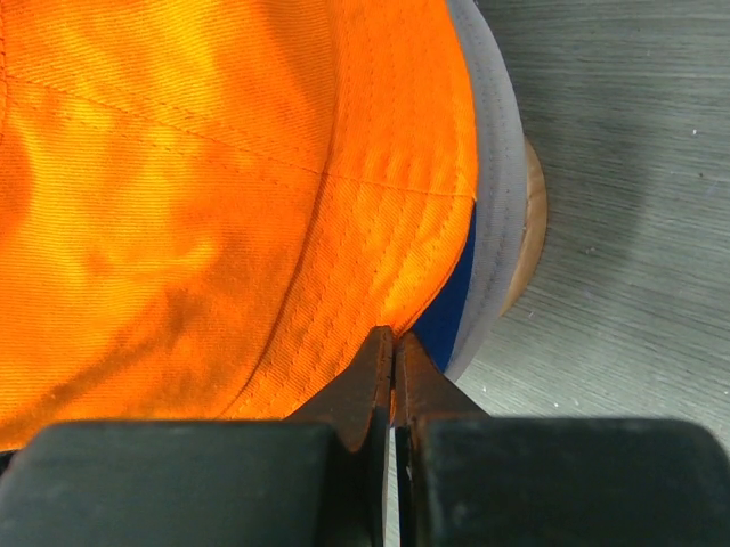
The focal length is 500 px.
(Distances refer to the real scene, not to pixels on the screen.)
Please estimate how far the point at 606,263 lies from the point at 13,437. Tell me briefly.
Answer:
My estimate is 256 mm.
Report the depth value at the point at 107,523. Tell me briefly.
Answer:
It's roughly 31 mm from the lens.
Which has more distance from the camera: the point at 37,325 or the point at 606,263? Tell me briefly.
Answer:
The point at 606,263, by depth.
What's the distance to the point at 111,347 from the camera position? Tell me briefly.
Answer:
Maybe 168 mm.
